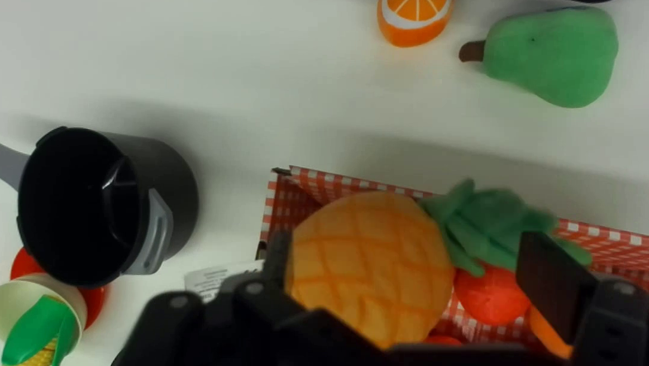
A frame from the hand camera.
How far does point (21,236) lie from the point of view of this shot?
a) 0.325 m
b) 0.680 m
a)
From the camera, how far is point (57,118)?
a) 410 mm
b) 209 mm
a)
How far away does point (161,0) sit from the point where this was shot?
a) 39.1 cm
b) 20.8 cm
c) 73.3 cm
a)
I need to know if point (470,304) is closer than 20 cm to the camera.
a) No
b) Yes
a)
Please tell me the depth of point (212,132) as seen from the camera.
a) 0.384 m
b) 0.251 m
a)
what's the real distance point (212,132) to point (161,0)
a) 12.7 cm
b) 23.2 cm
a)
